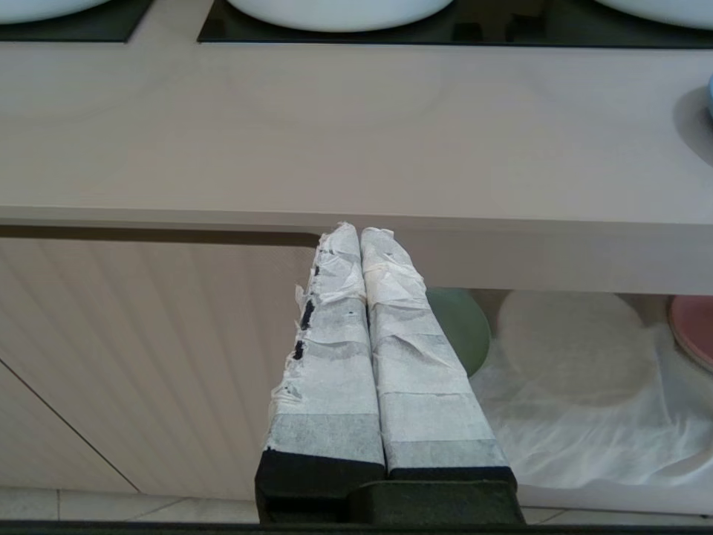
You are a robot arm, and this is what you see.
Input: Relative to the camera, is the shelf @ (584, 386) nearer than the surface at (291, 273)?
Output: no
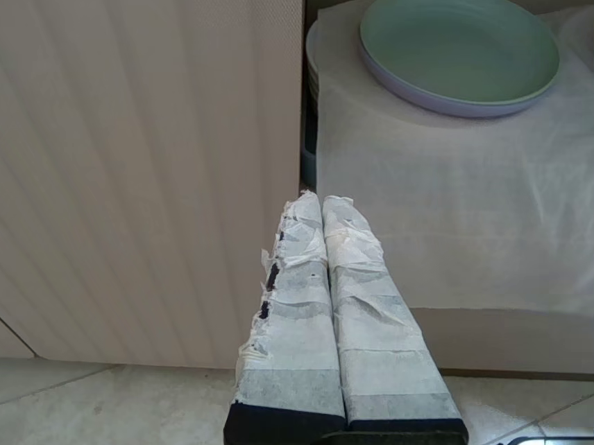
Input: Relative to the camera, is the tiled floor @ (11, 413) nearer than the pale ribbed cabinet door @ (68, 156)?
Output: no
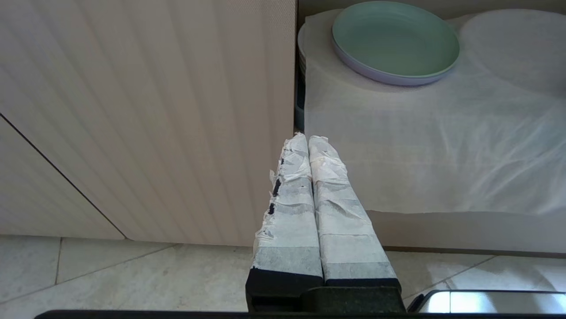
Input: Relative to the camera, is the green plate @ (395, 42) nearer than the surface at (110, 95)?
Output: no
